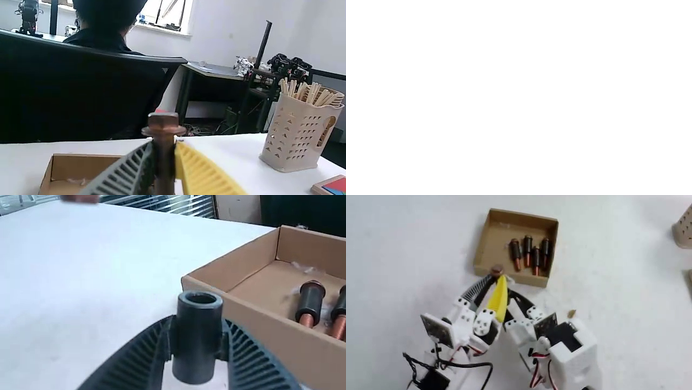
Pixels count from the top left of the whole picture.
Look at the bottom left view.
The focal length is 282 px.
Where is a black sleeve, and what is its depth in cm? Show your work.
Position in the image: (196, 341)
Endpoints: (199, 291), (199, 384)
Size in pixels = 384 - 291 = 93 px
True size ~ 4.2 cm
Distance from the camera = focal length * true size / size in pixels = 282 * 4.2 / 93 = 12.7 cm
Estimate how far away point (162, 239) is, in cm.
39.6
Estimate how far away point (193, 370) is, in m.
0.12
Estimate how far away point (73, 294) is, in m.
0.28
